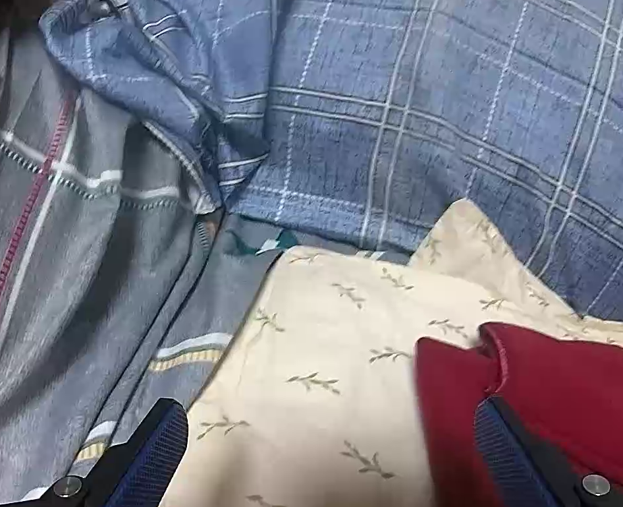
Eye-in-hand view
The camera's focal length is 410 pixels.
Depth comparison of pixel column 523, row 472 and pixel column 457, row 351: the farther is pixel column 457, row 351.
The straight-line distance between pixel column 359, row 430 and pixel column 139, row 335 is 124 millimetres.
By my estimate, pixel column 359, row 430 is 167 millimetres from the camera.
Straight-line distance, pixel column 415, row 399 to pixel column 523, row 472: 121 millimetres.
